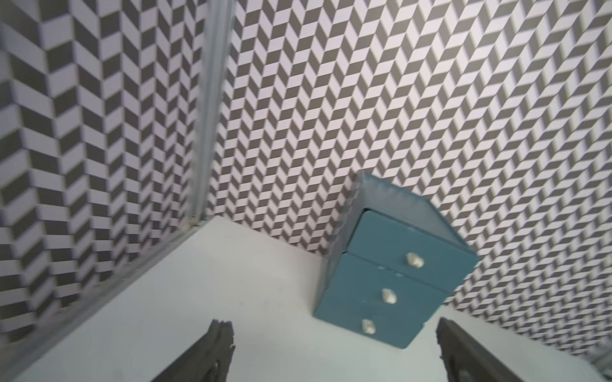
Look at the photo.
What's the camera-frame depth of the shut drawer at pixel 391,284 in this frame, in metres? About 0.343 meters.
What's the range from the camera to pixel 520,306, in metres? Roughly 0.583 meters from the viewpoint.
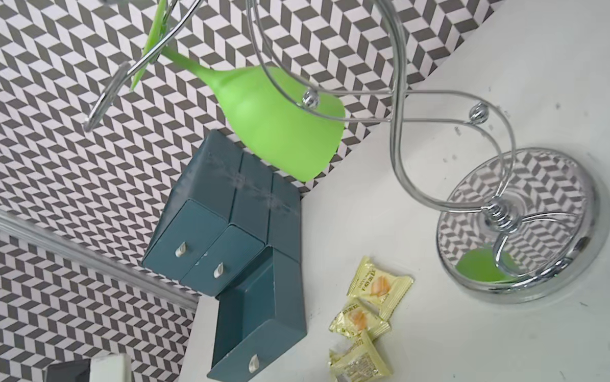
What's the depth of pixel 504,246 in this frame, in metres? About 0.313 meters.
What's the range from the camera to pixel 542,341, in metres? Roughly 0.267 meters from the viewpoint.
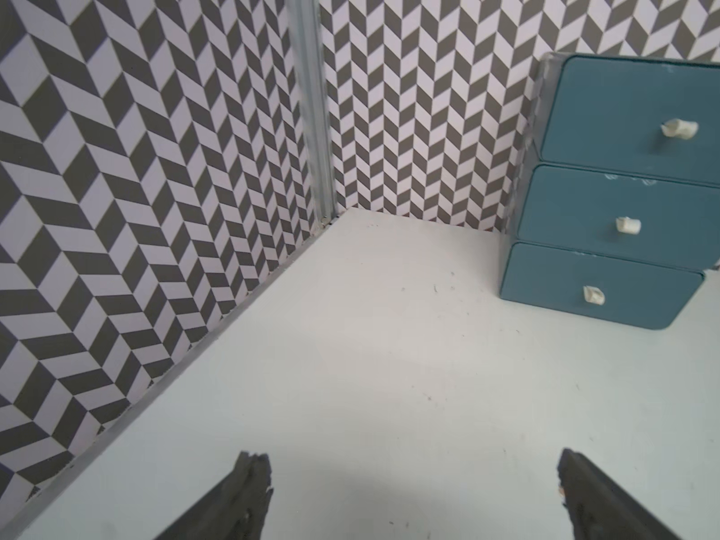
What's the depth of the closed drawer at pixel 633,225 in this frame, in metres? About 0.252 meters.
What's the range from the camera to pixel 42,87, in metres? Roughly 0.241 meters from the viewpoint.
